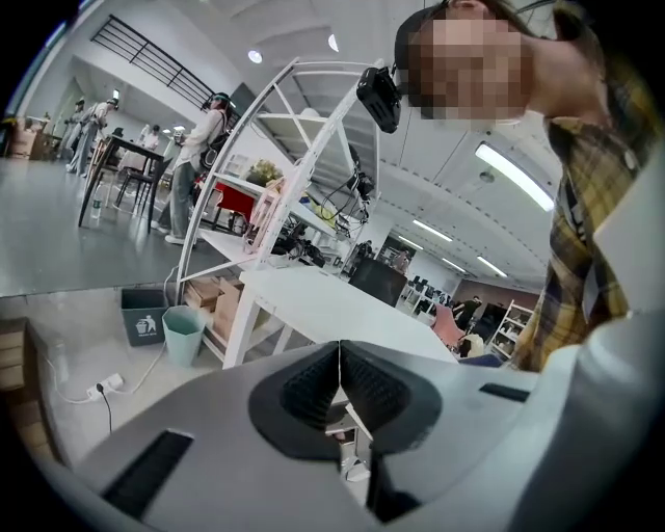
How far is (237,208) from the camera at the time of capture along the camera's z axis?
2.290 meters

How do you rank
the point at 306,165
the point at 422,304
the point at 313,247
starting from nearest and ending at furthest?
the point at 306,165, the point at 313,247, the point at 422,304

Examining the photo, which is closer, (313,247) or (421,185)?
(313,247)

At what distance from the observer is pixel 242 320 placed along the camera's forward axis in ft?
1.453

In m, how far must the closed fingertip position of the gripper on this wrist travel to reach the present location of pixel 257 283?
0.369

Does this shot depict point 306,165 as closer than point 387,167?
Yes

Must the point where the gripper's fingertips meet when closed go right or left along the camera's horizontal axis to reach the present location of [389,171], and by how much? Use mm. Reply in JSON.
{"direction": "right", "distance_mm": 1095}

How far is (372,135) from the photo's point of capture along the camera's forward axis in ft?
3.350

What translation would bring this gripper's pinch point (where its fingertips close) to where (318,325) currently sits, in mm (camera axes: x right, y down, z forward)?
(-48, 95, 249)

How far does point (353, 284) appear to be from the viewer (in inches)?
56.63

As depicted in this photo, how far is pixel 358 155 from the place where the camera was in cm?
140.7

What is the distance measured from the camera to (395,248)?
4734 mm

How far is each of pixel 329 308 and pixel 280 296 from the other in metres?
0.167

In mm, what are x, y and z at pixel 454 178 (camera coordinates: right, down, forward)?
(2045, -1471, 2103)

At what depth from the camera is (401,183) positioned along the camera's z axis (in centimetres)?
315.5

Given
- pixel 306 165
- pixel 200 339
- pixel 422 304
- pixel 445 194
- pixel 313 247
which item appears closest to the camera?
pixel 306 165

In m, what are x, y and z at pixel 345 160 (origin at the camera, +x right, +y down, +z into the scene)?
(0.061, -0.613, 0.829)

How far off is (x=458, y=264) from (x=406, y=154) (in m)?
3.916

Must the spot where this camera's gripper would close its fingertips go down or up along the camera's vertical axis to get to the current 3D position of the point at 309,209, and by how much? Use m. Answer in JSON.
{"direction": "up", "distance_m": 0.349}

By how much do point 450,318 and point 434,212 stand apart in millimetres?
2581

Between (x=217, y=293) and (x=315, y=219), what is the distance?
0.810 metres

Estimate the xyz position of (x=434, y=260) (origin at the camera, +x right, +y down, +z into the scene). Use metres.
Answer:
(3.175, -0.113, 4.506)

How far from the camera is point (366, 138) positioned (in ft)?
3.608

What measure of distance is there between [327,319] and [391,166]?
3.415 m

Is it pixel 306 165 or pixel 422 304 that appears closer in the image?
pixel 306 165

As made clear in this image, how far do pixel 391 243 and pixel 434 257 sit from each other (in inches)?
58.80

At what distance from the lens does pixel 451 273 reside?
4.414m
